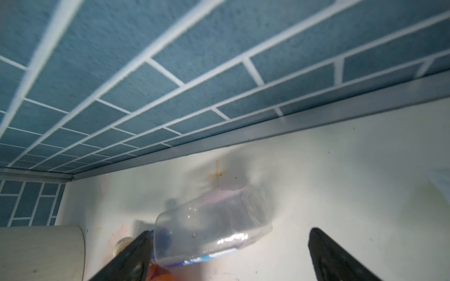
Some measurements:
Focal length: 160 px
(1) Does the bottle @ (213, 225) appear on the left or right relative to the tool tip?
Solution: left
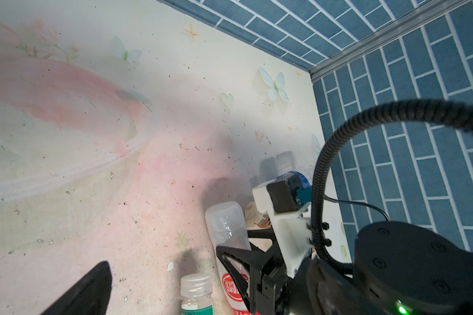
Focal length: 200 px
(2) Does the white plastic bottle @ (195, 283) appear on the left or right relative to the tool tip?
Solution: left
